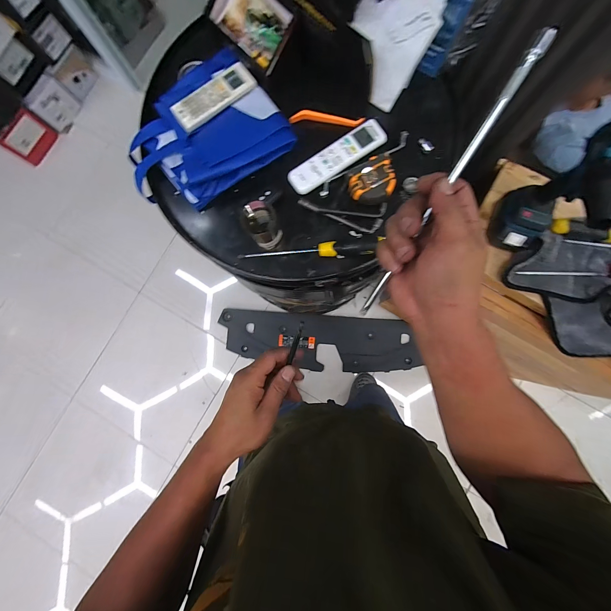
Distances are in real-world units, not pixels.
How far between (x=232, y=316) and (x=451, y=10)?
1199 millimetres

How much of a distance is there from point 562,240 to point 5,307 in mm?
2585

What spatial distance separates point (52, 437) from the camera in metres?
1.43

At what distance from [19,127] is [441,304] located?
6.972 feet

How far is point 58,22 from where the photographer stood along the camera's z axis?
1.28 meters

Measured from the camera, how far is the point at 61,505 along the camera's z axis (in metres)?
1.49

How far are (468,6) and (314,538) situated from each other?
73.0 cm

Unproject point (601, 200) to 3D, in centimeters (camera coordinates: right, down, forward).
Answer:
(40.0, -14.1, 37.2)

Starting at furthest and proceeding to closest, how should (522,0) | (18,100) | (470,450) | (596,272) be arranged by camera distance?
(18,100) → (596,272) → (522,0) → (470,450)

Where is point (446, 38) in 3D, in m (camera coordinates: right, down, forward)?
(0.240, -0.455, 0.470)

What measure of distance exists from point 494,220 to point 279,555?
0.69 m

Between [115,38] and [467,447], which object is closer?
[467,447]

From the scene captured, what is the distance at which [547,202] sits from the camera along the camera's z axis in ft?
1.67

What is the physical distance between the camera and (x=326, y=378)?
1.31 m

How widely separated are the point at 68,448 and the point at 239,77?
189.6 cm

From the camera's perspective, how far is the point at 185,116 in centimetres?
47.9

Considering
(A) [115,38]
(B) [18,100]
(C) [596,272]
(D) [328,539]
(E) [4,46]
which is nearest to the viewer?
(D) [328,539]

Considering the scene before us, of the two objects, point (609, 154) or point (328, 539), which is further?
point (609, 154)

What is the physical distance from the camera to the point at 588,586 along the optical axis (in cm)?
16.5

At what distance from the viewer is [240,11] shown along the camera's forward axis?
1.627 ft

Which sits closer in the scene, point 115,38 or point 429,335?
point 429,335

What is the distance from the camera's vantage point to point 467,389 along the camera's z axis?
25.4 cm

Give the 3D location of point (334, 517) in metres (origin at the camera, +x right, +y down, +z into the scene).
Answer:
(0.025, 0.183, 0.238)
